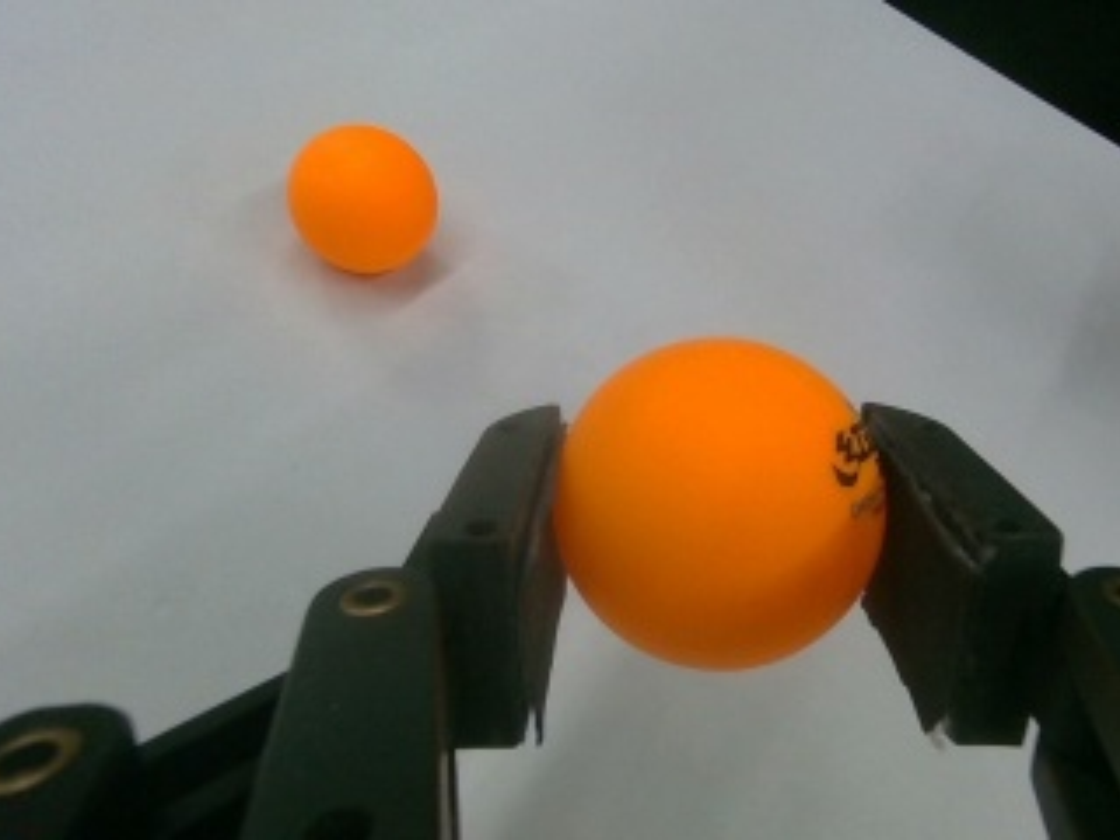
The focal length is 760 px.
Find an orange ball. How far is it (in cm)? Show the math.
Position in the image: (362, 183)
Edges: (288, 201), (435, 201)
Size in the image = 435 − 288 = 147 px
Actual size ≈ 3.8 cm
Depth = focal length × actual size / size in the image = 760 × 3.8 / 147 = 19.6 cm
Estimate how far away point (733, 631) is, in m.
0.073
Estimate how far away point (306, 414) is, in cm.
19.4
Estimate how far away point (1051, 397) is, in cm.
28.5
